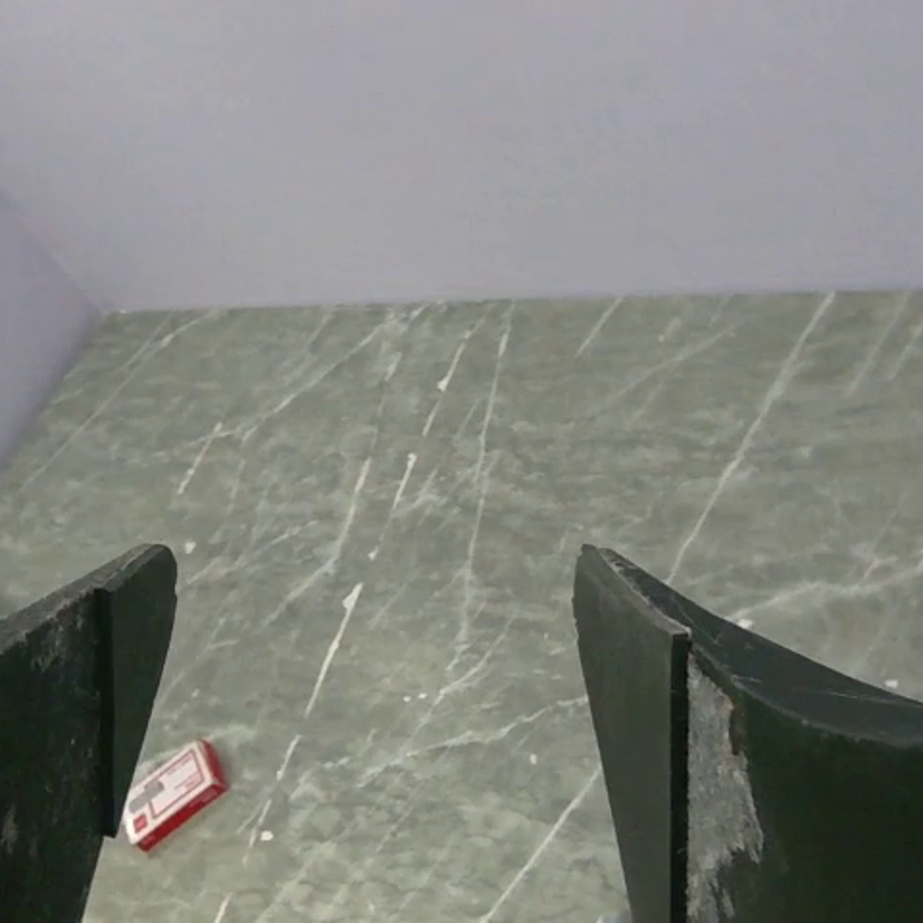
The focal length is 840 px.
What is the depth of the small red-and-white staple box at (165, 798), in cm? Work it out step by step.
Physical size: about 7.8 cm
Edge pixels: (125, 829), (218, 758)
Apparent size = sqrt((218 - 125)^2 + (829 - 758)^2) = 117 px
Depth = focal length * physical size / apparent size = 840 * 7.8 / 117 = 56.0 cm
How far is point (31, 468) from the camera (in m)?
0.875
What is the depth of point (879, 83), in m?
0.446
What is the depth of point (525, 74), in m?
0.525
